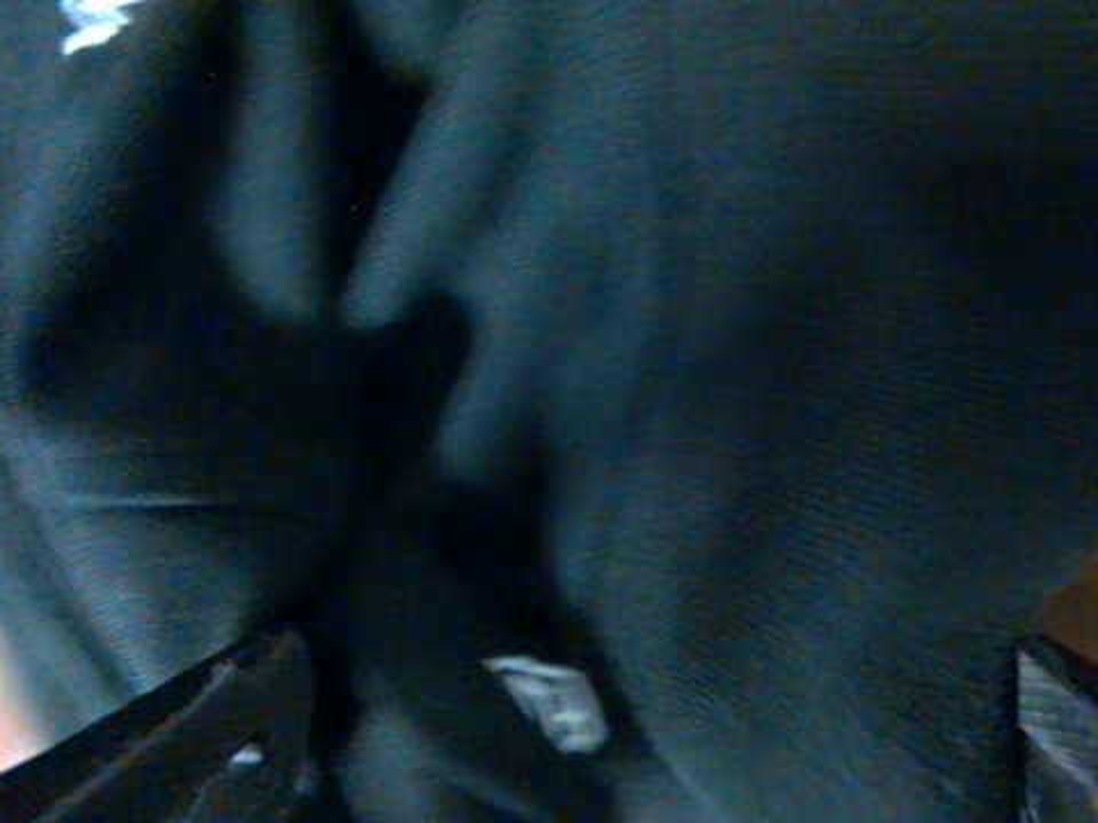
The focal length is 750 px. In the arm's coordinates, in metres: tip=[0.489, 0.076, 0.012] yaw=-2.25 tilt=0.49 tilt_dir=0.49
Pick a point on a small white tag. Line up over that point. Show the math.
Small white tag: pixel (543, 696)
Going straight down, the gripper lands at: (652, 657)
Error right in the picture ≈ -0.016 m
Error up in the picture ≈ -0.010 m
Picture right, in the arm's axes = (cos(yaw), sin(yaw)) = (cos(-2.25), sin(-2.25)) = (-0.628, -0.778)
Picture up, in the arm's axes = (-sin(yaw), cos(yaw)) = (0.778, -0.628)
Move = error right × picture right + error up × picture up = -0.016 × (-0.628, -0.778) + (-0.010) × (0.778, -0.628) = (0.002, 0.019) m
Goal = tip + move = (0.489, 0.076) + (0.002, 0.019) = (0.491, 0.095) m
Distance to move = √(0.002² + 0.019²) = 0.019 m
Lined up before the move (within 0.02 m)? 0.019 < 0.02, so yes
